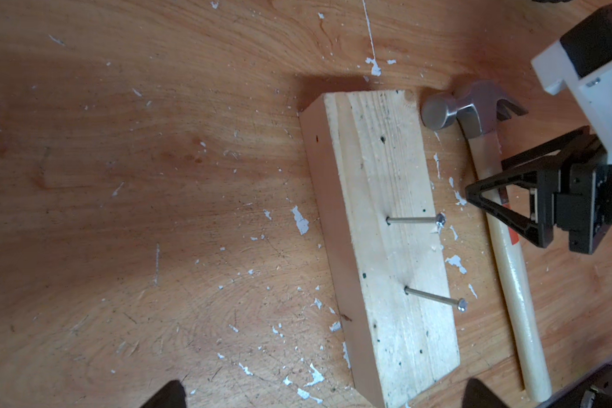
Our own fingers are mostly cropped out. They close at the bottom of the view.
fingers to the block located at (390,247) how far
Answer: Approximately 0.123 m.
